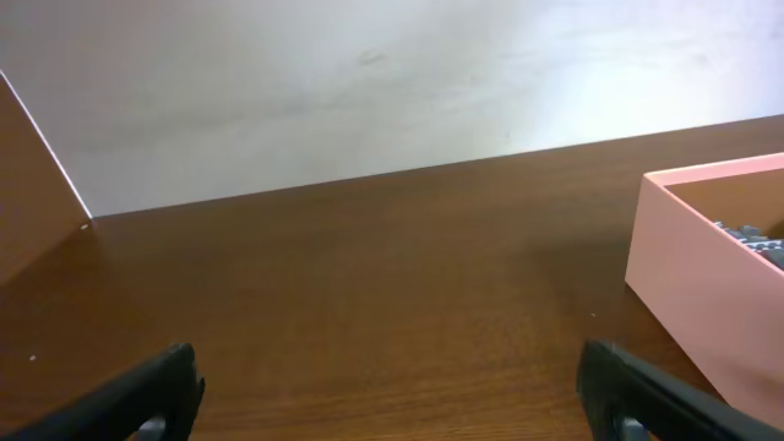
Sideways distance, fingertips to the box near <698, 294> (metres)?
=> 0.191 metres right
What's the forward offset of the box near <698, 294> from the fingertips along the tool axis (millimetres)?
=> about 131 millimetres
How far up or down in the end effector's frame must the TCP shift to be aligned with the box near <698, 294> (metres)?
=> 0.077 metres down
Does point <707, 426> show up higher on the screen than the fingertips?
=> no
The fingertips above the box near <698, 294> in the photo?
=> no
